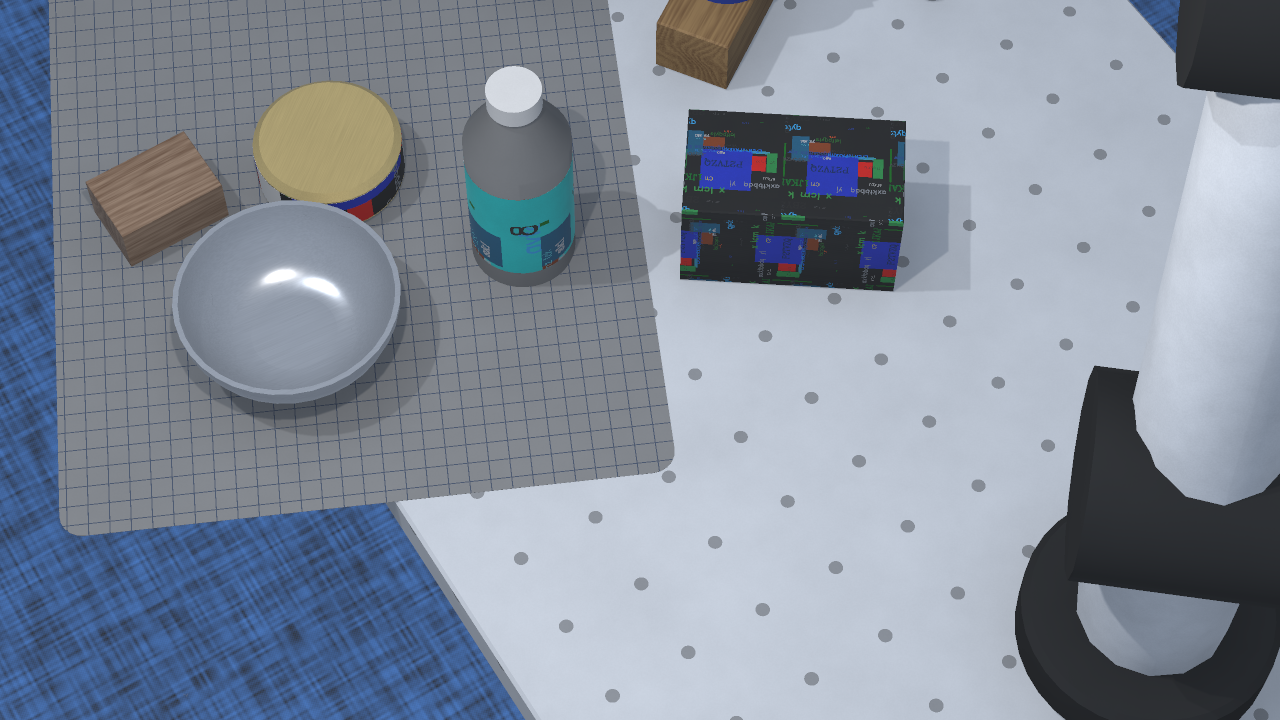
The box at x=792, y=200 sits 1.49 m from the camera.
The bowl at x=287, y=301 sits 1.53 m from the camera.
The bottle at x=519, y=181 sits 1.45 m from the camera.
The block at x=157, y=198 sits 1.54 m from the camera.
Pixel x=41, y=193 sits 2.55 m from the camera.
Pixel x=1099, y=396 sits 1.26 m from the camera.
